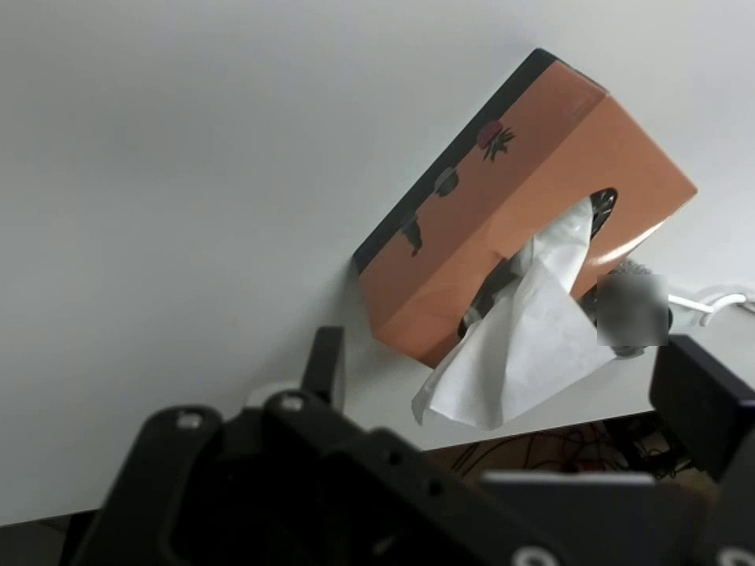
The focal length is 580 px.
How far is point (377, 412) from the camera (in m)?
0.67
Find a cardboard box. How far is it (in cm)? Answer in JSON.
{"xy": [550, 146], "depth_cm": 38.3}
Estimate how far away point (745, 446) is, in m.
0.10
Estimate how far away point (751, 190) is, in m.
0.59
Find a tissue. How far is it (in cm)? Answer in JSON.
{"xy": [528, 350], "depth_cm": 35.3}
